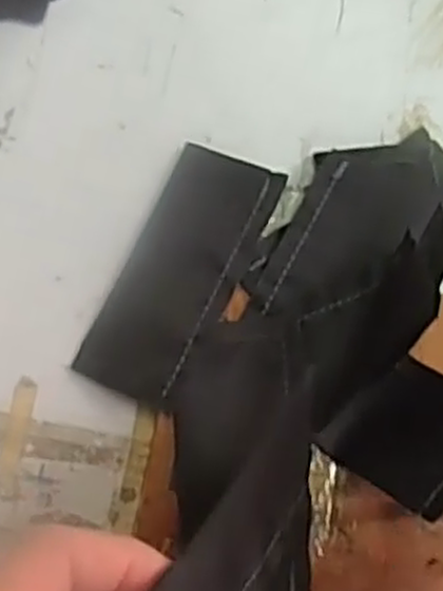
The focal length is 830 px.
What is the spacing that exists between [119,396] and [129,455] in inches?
1.01

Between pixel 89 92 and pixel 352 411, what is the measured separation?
0.20 m

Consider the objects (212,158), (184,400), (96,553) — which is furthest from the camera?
(212,158)

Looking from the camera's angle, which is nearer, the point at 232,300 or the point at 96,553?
the point at 96,553

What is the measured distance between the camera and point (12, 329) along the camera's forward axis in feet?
1.22

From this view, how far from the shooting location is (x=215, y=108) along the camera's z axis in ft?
1.30

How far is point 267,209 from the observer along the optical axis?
0.37m

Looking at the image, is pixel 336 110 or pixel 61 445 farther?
pixel 336 110

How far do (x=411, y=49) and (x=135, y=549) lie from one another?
0.29 meters

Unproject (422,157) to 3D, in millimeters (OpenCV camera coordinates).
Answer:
(93, -64, 381)

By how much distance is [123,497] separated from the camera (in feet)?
1.16

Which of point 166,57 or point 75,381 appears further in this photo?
point 166,57

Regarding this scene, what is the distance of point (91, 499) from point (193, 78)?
0.657ft

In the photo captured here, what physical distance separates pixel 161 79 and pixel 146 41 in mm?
22

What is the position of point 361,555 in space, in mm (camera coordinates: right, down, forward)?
(56, 104, 334)

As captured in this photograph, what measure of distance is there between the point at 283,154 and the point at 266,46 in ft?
0.19

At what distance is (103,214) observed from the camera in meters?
0.38

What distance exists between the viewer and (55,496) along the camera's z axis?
35.4cm

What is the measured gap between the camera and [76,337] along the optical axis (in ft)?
1.21

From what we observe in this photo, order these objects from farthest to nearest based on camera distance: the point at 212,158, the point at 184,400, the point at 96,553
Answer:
1. the point at 212,158
2. the point at 184,400
3. the point at 96,553

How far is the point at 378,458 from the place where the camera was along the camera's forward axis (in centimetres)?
33.1

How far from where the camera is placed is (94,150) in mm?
393

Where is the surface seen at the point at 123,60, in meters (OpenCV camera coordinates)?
(-0.047, -0.114, 0.403)
